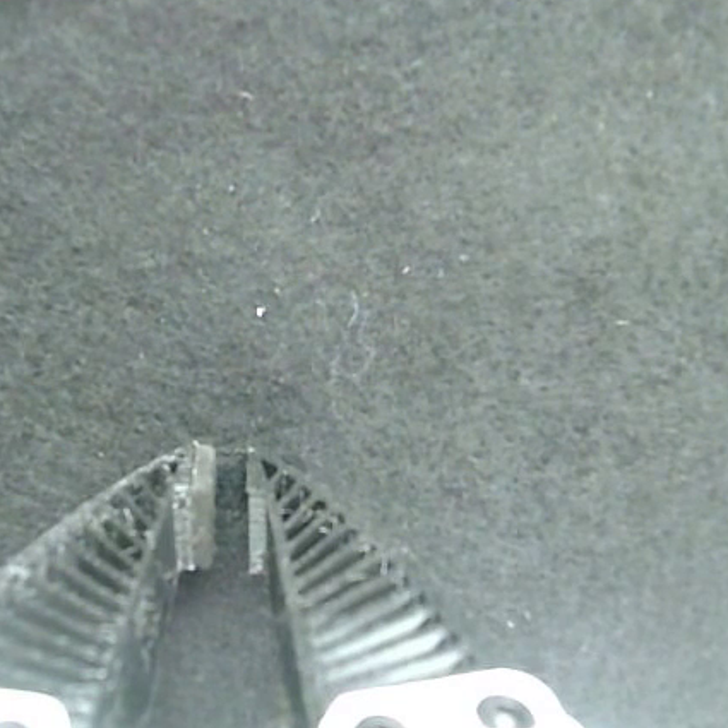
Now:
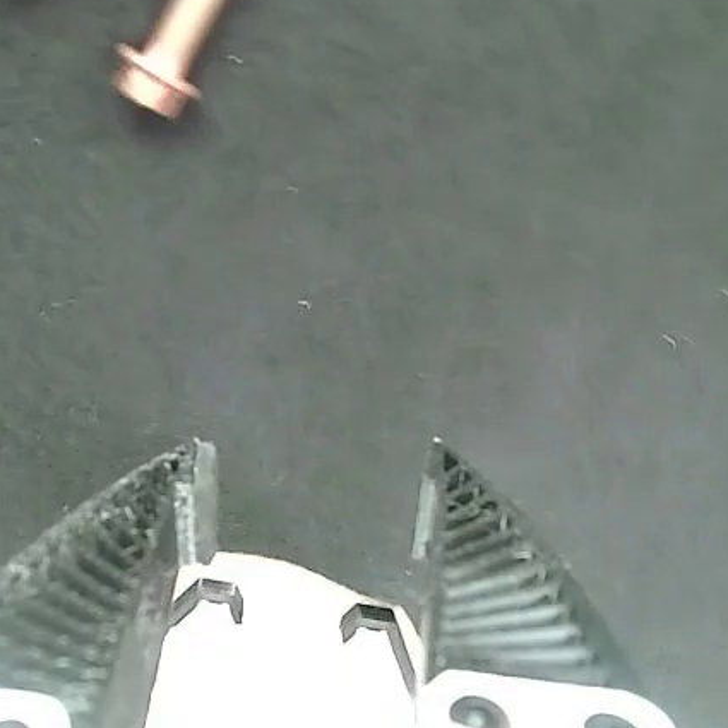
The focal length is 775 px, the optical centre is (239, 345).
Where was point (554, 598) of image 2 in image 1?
on the gripper
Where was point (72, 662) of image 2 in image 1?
moved
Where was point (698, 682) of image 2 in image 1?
out of view
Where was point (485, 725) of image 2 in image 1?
on the gripper
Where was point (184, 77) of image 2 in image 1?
out of view
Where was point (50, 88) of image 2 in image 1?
out of view
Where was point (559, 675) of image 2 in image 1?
on the gripper
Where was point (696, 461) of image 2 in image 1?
out of view
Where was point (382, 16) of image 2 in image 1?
out of view
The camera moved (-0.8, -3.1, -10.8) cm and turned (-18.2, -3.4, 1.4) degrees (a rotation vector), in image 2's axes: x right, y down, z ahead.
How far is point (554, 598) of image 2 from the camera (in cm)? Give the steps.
Match in image 1: it moves with the camera, so can't triangulate
Estimated depth ~ 9.3 cm
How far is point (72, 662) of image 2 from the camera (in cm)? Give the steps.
Match in image 1: it moved, so can't triangulate
Estimated depth ~ 8.6 cm
